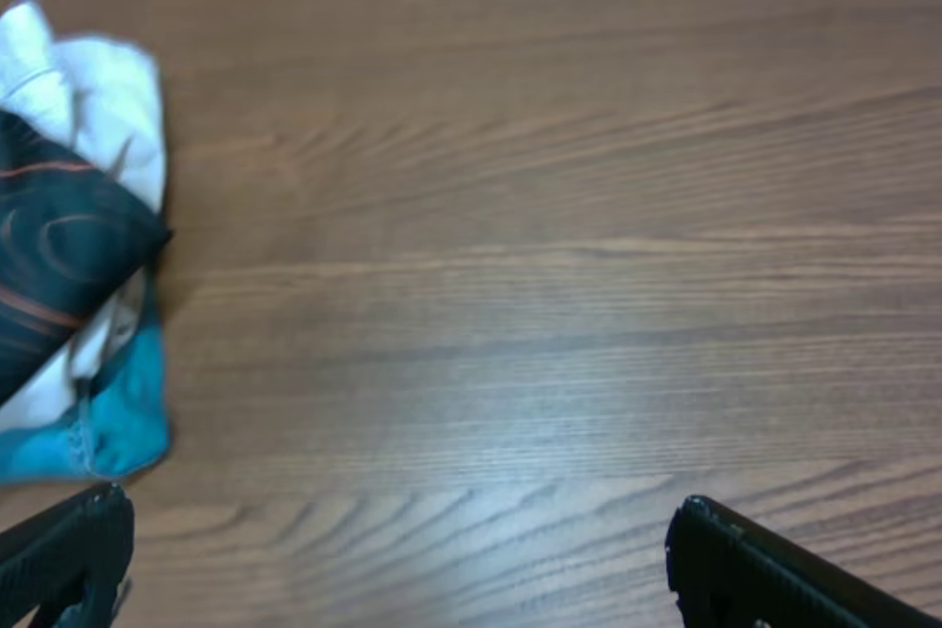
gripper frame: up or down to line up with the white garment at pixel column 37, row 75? Up
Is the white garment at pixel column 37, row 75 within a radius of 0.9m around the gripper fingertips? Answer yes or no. Yes
